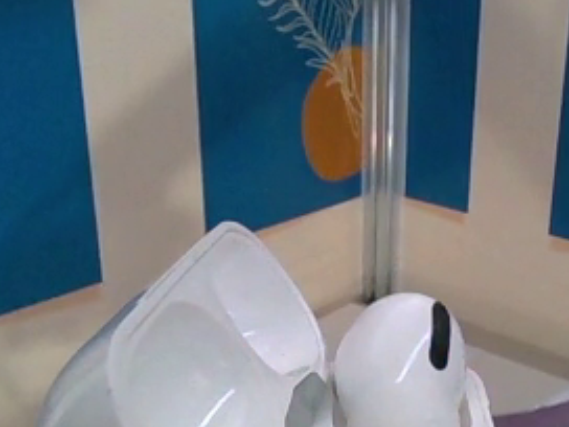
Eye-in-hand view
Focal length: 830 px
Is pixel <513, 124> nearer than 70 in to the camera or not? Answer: Yes
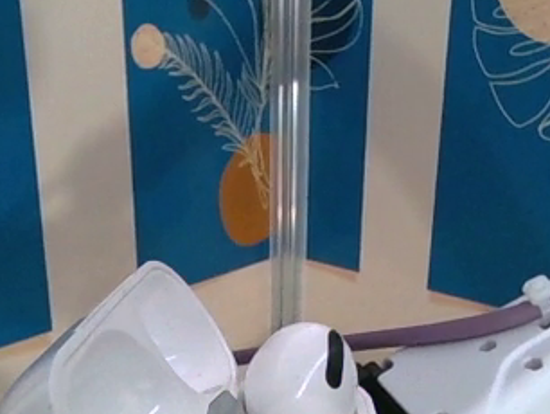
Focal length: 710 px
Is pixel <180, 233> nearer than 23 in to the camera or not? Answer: No
